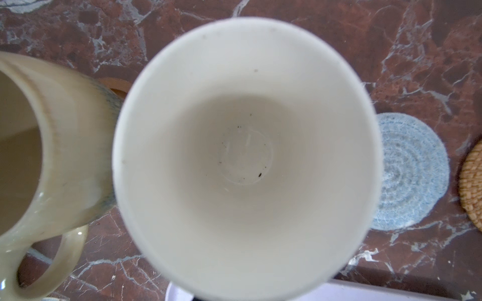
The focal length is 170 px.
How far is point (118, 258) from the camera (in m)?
0.17
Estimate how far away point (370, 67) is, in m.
0.17
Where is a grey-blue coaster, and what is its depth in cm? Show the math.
Location: (415, 159)
Endpoints: (409, 225), (414, 117)
Size in the image = sqrt((414 - 409)^2 + (225 - 117)^2) = 108 px
Actual size: about 9.7 cm
Distance = focal length * actual size / size in the image = 170 * 9.7 / 108 = 15.3 cm
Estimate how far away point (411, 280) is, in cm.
17.0
